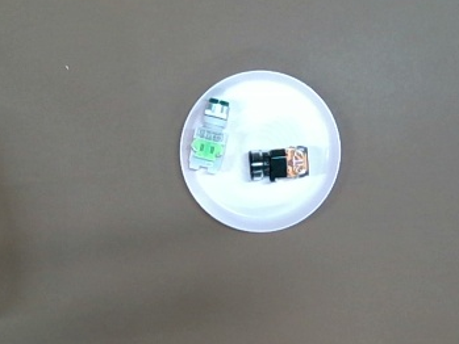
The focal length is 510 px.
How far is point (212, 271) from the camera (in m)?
0.625
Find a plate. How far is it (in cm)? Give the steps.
Pixel: (278, 113)
Opposite edges: (260, 71), (260, 231)
Apparent span = 231 − 71 = 160 px
True span ≈ 18.5 cm
Distance = focal length × true span / apparent span = 510 × 18.5 / 160 = 59.0 cm
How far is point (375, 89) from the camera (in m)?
0.589
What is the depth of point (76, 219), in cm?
61.9
